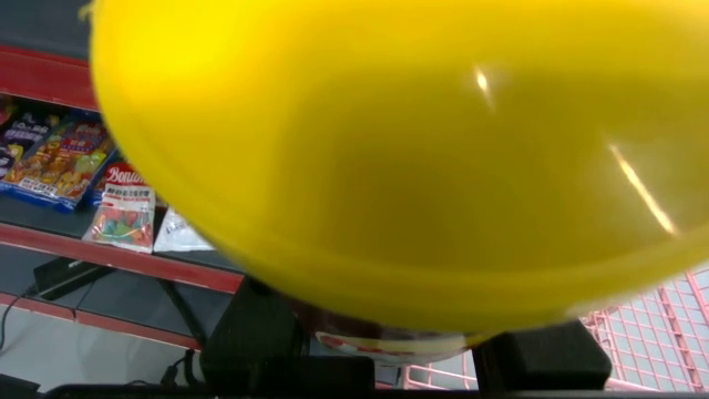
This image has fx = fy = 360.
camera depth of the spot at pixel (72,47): 299 mm.
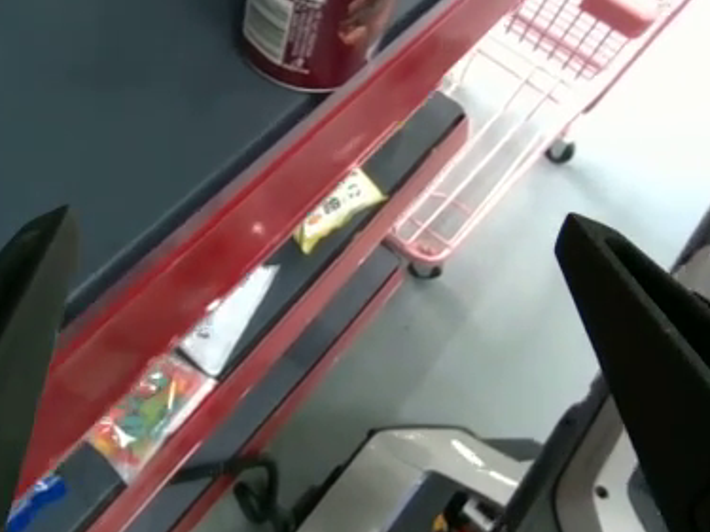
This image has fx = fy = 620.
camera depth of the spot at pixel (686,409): 98 mm.
